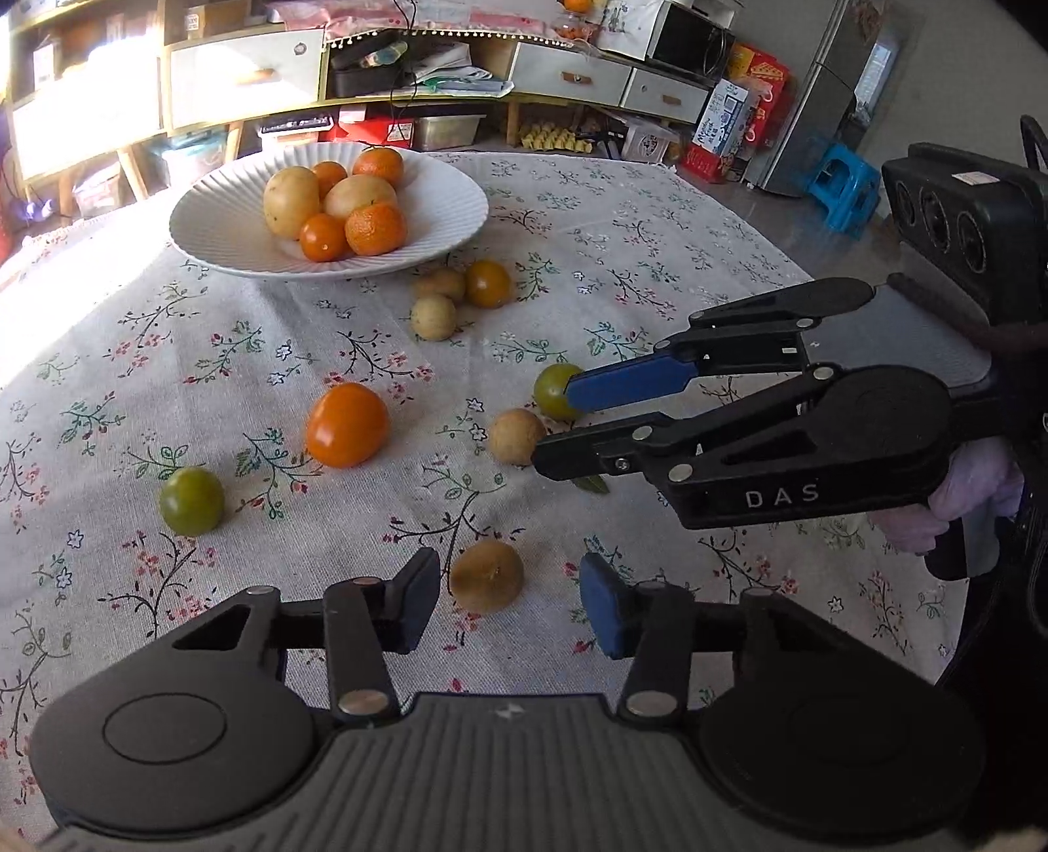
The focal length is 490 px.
[request] Suppose the image is mirrored across its horizontal midline. Is the large orange fruit seen at (348,425) then left or right of centre?
[reply] left
[request] After mirroring the image left-to-right, is the large orange fruit seen at (348,425) on the left or right side?
[reply] right
[request] Going from the top of the image toward the bottom, which do you get to later: the brown fruit seen at (485,575) or the large orange fruit seen at (348,425)?
[reply] the brown fruit
